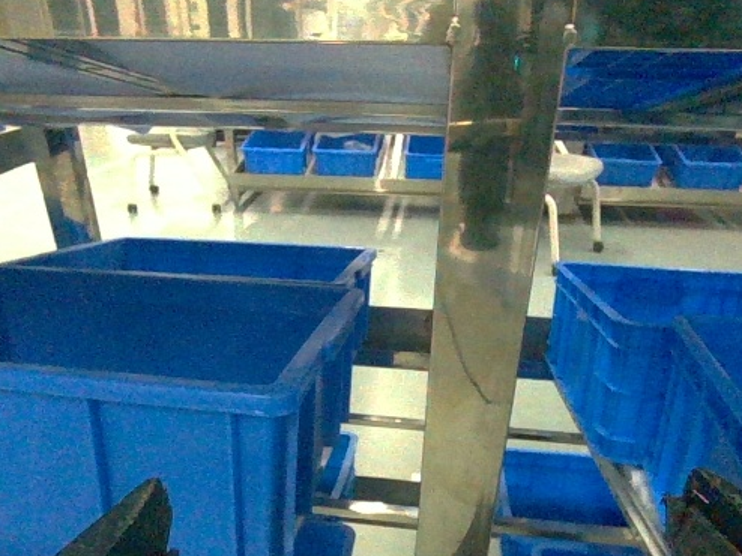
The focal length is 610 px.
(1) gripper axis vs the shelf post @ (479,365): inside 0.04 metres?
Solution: nope
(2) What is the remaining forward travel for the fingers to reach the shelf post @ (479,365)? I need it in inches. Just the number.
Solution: 6
